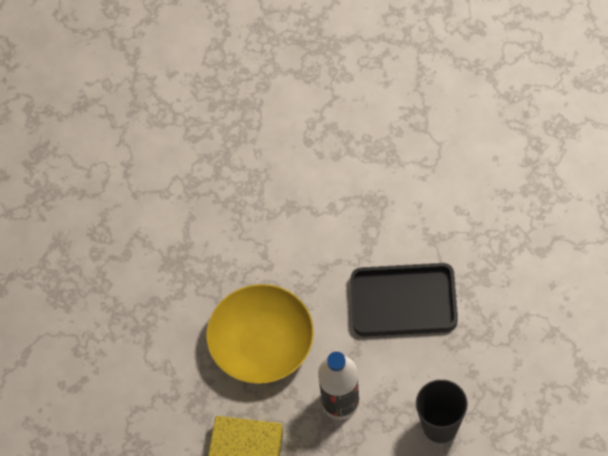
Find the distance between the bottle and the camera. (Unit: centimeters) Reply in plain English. About 290 cm from the camera.
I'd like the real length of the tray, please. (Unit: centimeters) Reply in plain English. My estimate is 18 cm.
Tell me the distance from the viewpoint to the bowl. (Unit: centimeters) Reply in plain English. Depth: 310 cm.
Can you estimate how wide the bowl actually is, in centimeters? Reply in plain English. About 18 cm.
